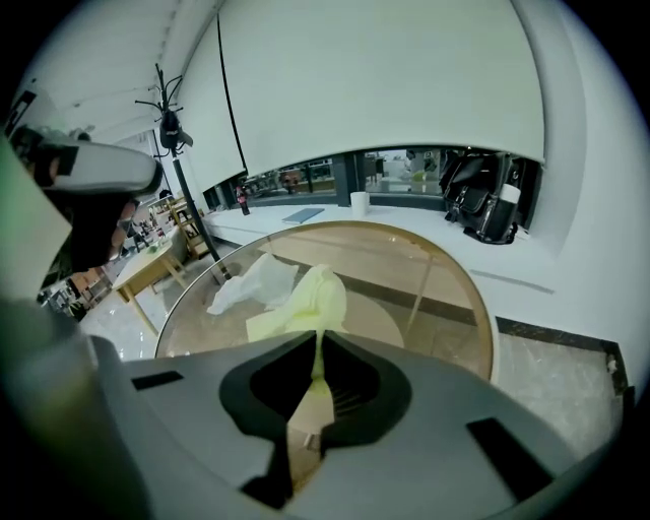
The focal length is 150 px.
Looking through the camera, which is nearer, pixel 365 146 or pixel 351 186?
pixel 365 146

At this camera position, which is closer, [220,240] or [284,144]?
[284,144]

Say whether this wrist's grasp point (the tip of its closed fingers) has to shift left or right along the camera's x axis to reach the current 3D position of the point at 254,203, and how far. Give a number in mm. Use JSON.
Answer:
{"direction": "left", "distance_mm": 702}

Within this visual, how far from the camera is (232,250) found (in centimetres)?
163.4

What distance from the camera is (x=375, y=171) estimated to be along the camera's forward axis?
889mm

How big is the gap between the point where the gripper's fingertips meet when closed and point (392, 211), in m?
0.72

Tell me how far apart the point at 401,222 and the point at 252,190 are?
1896 mm

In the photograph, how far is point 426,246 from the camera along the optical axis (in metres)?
0.31

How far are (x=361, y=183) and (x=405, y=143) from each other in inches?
16.94

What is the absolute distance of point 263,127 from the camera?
2.561 ft

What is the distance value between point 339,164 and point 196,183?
2.60m

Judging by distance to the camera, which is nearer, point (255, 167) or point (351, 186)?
point (351, 186)

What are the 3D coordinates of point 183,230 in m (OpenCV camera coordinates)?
(-1.859, -0.363, 1.619)

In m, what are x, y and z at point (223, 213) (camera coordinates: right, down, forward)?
(-1.262, -0.555, 1.731)

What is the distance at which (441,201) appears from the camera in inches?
23.48

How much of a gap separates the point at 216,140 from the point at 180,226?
121.3cm

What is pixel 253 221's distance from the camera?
105.9 centimetres

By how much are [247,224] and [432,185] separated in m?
1.30

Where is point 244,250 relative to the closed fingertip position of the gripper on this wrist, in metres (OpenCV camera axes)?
(-0.241, -0.075, 0.348)

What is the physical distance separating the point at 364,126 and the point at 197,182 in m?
2.67

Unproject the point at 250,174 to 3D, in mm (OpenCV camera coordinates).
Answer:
(-591, -678, 1099)

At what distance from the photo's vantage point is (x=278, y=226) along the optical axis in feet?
2.88

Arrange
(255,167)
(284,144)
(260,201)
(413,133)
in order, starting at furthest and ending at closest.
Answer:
(260,201) → (255,167) → (284,144) → (413,133)

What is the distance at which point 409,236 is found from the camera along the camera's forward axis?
35.2 cm

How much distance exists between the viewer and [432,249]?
0.29m

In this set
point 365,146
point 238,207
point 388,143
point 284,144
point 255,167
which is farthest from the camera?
point 238,207
